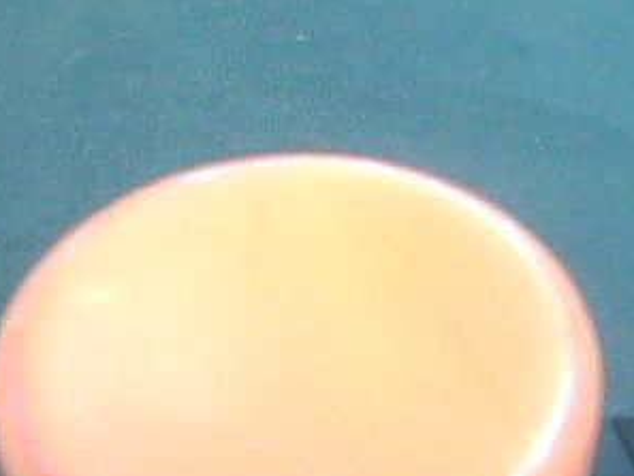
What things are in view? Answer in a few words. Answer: A shiny orange rounded object, a teal surface, and a bit of something dark at the edge
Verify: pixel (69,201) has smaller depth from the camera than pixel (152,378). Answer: no
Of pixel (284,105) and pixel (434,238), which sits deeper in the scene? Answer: The more distant is pixel (284,105).
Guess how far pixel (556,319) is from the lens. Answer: I'd estimate 8.8 cm.
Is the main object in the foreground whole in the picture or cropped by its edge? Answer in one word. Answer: Cropped
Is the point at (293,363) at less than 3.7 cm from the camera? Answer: no
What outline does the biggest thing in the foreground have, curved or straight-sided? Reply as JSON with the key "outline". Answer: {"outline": "curved"}
